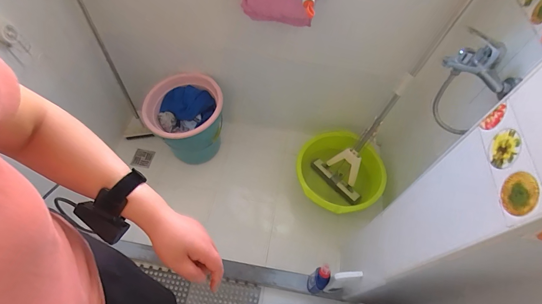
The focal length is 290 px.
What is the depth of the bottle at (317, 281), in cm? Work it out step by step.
Edge pixels: (308, 290), (329, 269)
True span ≈ 11.3 cm
Span in pixels = √((329 − 308)² + (290 − 269)²) = 30 px
Depth = focal length × true span ÷ span in pixels = 290 × 11.3 ÷ 30 = 109.2 cm
